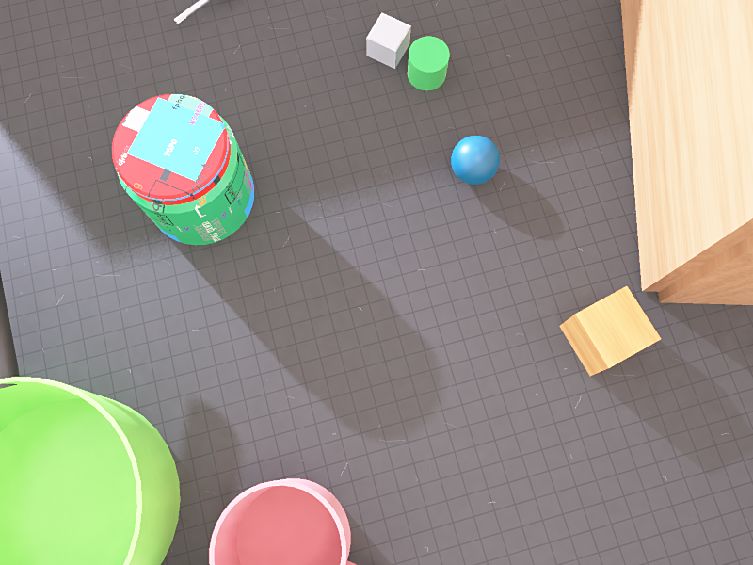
camera-to-cube at [388, 40] distance:
23.1 inches
larger camera distance the cylinder at [427, 63] or the jar at [184, 169]:
The cylinder
the cube at [388, 40] to the cylinder at [427, 63] dist:
1.6 inches
the spot at [676, 187] camera depth:
19.6 inches
depth reading for the ball at [475, 159]:
21.6 inches
